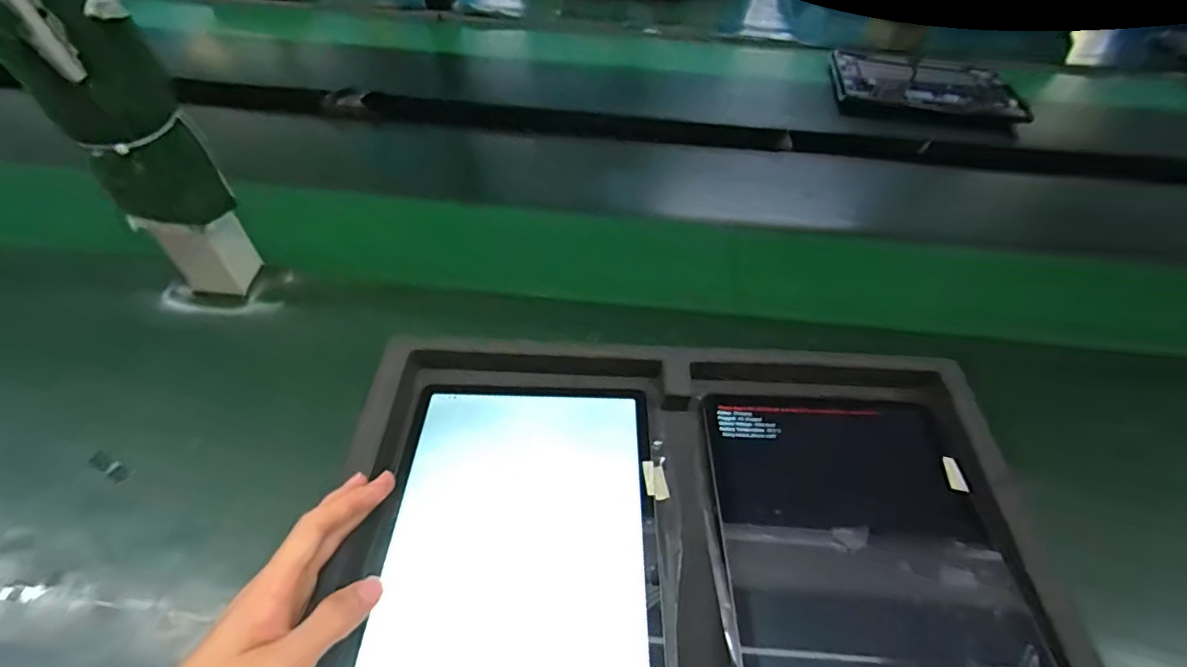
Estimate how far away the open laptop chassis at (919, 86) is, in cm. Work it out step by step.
Edge pixels: (831, 82), (1024, 101)
True span ≈ 28.4 cm
Span in pixels = √((1024 − 831)² + (101 − 82)²) = 194 px
Focal length ≈ 510 px
Depth = focal length × true span / span in pixels = 510 × 28.4 / 194 = 74.7 cm
